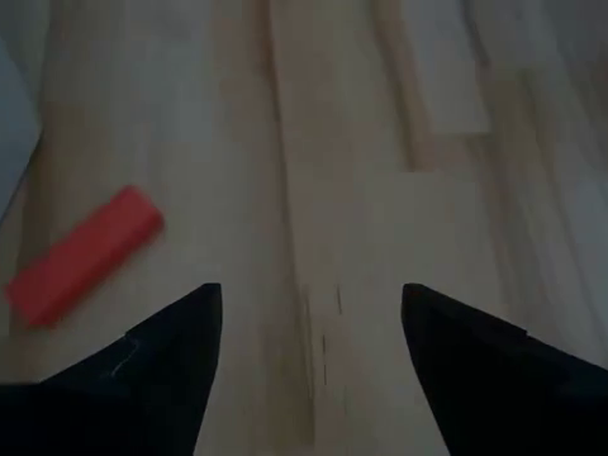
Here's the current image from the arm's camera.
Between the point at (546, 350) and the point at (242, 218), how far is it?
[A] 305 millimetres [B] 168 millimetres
[B]
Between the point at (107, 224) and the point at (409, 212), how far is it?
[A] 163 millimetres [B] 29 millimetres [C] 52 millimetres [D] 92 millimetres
[A]
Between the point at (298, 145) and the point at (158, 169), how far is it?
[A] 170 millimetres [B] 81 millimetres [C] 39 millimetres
[B]
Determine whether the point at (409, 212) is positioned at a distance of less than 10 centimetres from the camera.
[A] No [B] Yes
[A]
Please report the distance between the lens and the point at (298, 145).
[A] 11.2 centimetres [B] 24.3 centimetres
[B]
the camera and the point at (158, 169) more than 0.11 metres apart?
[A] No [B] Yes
[B]
